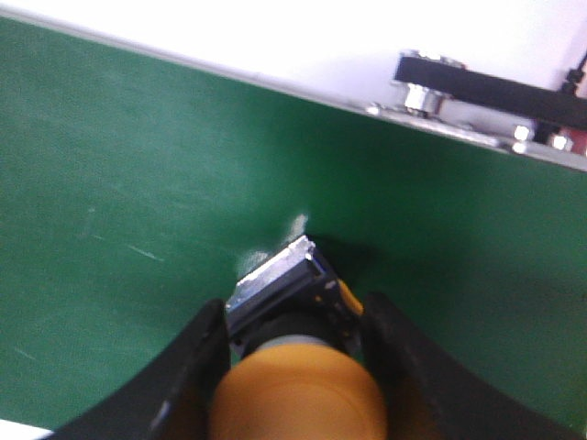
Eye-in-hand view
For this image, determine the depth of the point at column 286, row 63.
8.4in.
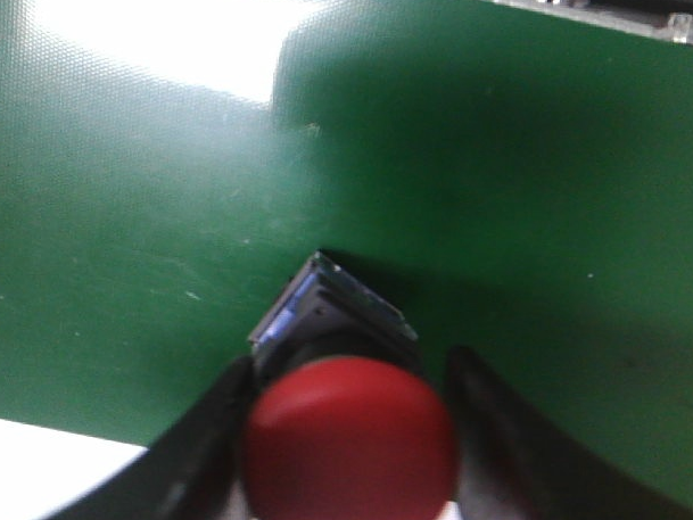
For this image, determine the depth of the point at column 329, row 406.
3.3in.
